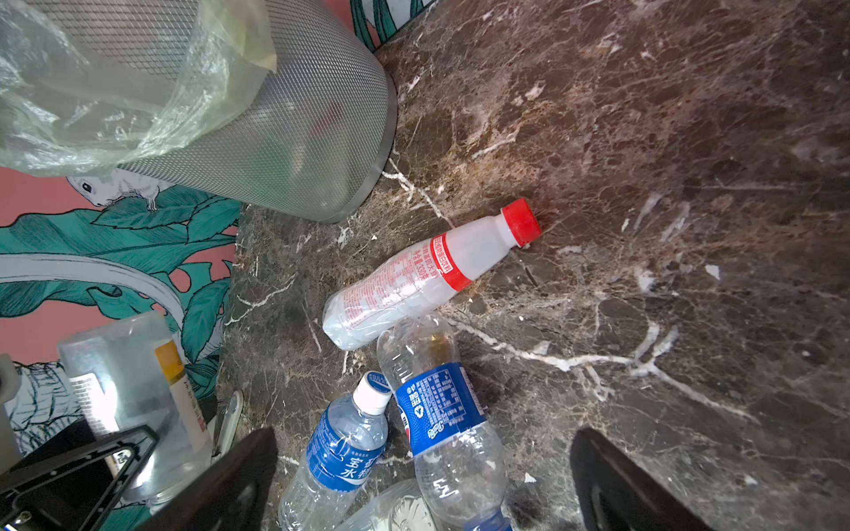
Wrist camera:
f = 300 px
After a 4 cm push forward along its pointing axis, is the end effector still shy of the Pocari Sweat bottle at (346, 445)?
Yes
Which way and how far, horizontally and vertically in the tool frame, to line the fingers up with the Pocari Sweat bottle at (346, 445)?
It's 5.9 cm left and 13.9 cm down in the gripper's frame.
